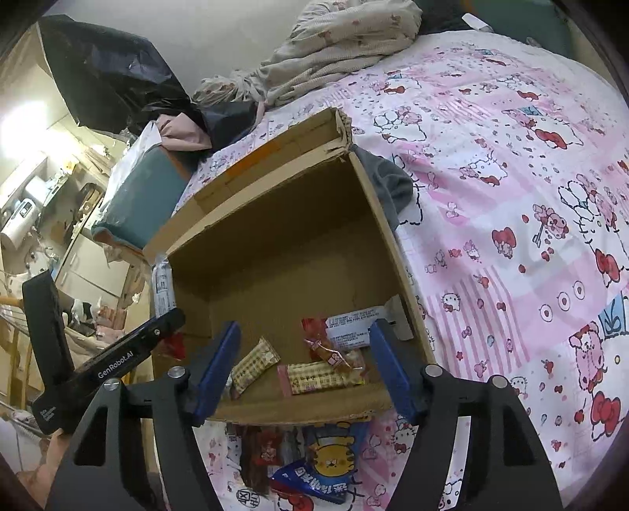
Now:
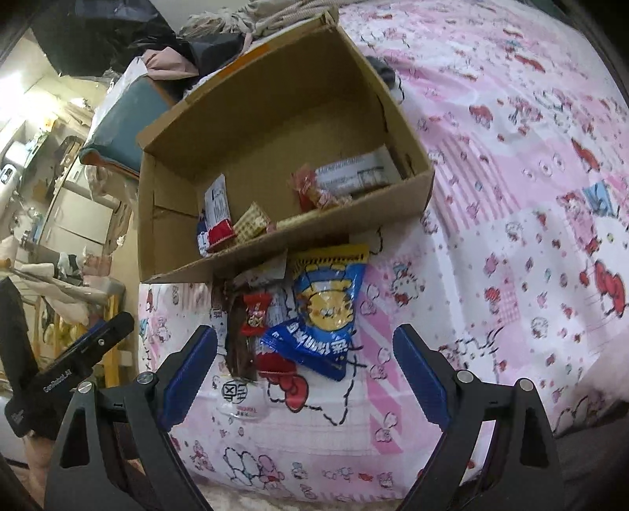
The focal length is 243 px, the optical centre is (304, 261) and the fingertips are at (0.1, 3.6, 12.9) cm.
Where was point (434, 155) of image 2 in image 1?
[450, 298]
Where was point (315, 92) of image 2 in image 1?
[327, 221]
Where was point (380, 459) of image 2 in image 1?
out of view
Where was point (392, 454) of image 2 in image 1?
out of view
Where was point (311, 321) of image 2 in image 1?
[317, 471]
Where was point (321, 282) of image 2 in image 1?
[327, 438]
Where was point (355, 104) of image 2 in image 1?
[371, 235]
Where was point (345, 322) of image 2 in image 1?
[346, 470]
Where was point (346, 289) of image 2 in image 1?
[349, 444]
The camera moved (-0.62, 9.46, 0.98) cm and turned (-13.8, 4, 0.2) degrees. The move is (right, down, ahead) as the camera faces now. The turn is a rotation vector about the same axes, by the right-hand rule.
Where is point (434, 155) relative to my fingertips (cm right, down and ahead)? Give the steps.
In image 1: (450, 298)
Lens distortion: too large to triangulate
Depth by eye ≈ 20.3 cm
Right of the camera ≈ 13.2 cm
Down from the camera ≈ -10.8 cm
Offset = (right, down, depth) - fingertips = (13.2, -10.8, 20.3) - (0.1, 3.6, 12.9) = (13.1, -14.4, 7.4) cm
Would closing now pinch that exact spot? no
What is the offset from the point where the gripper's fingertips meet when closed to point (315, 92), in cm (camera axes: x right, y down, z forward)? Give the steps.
In image 1: (327, 221)
Lens distortion: too large to triangulate
Depth by eye ≈ 23.5 cm
Right of the camera ≈ 1.2 cm
Down from the camera ≈ -20.0 cm
Offset = (right, down, depth) - fingertips = (1.2, -20.0, 23.5) - (0.1, 3.6, 12.9) = (1.1, -23.6, 10.6) cm
Would closing now pinch that exact spot? no
